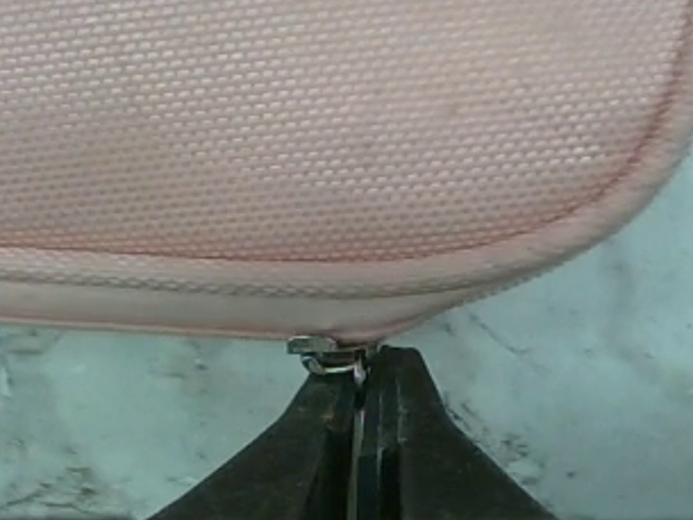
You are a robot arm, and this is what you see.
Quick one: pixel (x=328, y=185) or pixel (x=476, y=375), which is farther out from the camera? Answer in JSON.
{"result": "pixel (x=476, y=375)"}
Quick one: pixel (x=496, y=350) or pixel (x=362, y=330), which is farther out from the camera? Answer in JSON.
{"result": "pixel (x=496, y=350)"}
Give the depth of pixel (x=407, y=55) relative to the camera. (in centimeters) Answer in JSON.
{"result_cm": 10.9}
